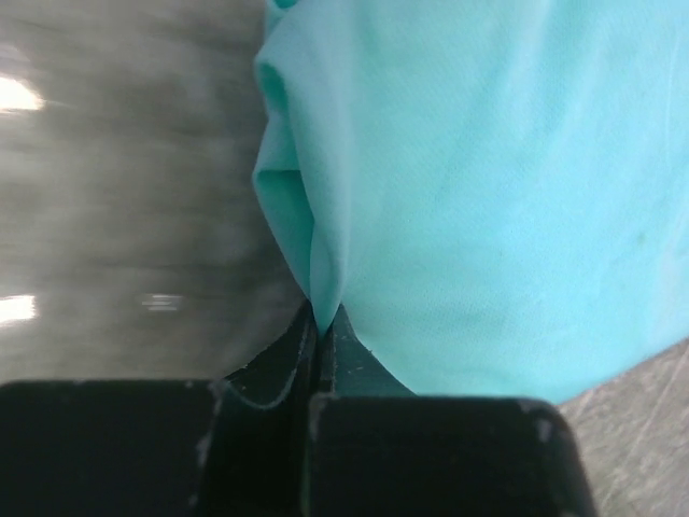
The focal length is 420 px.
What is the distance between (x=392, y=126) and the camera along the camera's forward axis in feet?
0.462

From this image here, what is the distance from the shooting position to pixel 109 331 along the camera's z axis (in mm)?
123

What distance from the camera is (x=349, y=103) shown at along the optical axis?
13.2 centimetres

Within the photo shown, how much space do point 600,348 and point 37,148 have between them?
0.254 metres

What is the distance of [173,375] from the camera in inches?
5.38

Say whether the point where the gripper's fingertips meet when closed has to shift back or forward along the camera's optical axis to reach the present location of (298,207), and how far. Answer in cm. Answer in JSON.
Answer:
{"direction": "back", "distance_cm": 1.8}

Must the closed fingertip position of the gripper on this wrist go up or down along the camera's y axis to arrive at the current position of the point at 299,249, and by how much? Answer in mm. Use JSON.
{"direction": "up", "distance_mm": 21}

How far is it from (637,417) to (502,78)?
0.989 ft

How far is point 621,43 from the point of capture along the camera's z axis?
167mm

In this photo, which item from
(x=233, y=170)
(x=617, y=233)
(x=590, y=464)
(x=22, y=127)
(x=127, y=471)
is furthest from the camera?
(x=590, y=464)

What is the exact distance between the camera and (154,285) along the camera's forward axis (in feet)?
0.410

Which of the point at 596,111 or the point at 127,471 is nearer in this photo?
the point at 127,471

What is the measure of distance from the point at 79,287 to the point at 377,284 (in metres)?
0.096

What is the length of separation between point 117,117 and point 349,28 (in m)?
0.070

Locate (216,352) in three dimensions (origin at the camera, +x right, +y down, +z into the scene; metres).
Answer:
(-0.042, 0.031, 0.141)

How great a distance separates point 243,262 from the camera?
13.5cm

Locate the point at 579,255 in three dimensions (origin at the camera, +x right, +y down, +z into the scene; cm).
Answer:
(11.1, -0.3, 19.6)

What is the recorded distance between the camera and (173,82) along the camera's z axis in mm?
110

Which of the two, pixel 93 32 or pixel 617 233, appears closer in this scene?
pixel 93 32

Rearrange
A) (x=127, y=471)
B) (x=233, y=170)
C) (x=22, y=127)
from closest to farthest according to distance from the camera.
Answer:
(x=127, y=471), (x=22, y=127), (x=233, y=170)

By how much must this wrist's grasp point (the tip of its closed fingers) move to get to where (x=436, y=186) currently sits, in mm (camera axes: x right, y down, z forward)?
(40, -45, 5)

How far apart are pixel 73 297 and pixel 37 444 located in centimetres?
10.0

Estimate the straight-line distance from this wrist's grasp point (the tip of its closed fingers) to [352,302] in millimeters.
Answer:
12

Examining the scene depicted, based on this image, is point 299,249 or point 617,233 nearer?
point 299,249

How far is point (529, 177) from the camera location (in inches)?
6.66

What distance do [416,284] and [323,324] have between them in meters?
0.056

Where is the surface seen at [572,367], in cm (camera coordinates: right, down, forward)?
(11.9, 5.5, 21.7)
